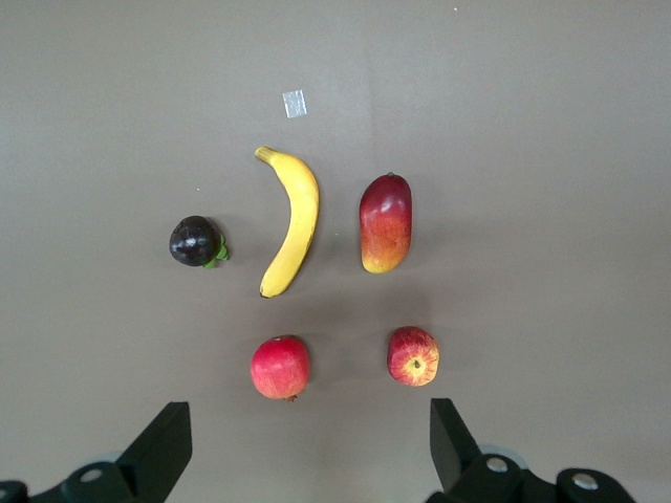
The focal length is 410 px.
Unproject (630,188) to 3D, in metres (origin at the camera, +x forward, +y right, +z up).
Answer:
(0.508, 0.368, 0.086)

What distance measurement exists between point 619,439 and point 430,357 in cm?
34.6

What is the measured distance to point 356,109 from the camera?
1.616 ft

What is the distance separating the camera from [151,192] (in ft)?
1.709

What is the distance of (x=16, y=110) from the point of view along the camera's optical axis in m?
0.500

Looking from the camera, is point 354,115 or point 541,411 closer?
point 354,115

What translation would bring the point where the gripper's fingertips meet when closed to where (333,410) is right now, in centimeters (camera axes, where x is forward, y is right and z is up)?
(42.7, 0.3, -16.3)

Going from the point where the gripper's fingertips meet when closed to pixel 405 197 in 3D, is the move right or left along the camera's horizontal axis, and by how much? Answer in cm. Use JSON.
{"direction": "right", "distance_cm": 8.7}

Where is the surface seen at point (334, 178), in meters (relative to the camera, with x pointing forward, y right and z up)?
(0.513, -0.005, 0.098)

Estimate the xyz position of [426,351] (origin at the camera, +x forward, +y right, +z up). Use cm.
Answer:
(50.0, 10.8, -11.8)

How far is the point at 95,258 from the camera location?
1.782ft

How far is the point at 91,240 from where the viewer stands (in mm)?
538

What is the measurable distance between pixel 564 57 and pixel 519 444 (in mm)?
531

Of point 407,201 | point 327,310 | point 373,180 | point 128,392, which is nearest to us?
point 407,201

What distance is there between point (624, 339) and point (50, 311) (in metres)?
0.797

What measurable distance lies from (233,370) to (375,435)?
0.758ft

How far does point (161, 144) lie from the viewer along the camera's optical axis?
0.506 m

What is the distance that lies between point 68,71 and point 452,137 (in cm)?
47.4

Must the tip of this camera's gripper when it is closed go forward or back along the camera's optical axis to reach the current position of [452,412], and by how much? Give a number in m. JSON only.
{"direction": "back", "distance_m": 0.028}

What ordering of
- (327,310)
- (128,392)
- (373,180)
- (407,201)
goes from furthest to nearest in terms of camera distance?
(128,392), (327,310), (373,180), (407,201)

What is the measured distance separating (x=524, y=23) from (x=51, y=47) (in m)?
0.559

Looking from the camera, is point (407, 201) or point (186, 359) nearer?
point (407, 201)

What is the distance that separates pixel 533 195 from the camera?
512 mm

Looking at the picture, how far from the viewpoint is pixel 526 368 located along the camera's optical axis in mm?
569

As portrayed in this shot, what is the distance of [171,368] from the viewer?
58.1 centimetres

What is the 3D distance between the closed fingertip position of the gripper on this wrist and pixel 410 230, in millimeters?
348

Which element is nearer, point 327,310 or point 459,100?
point 459,100
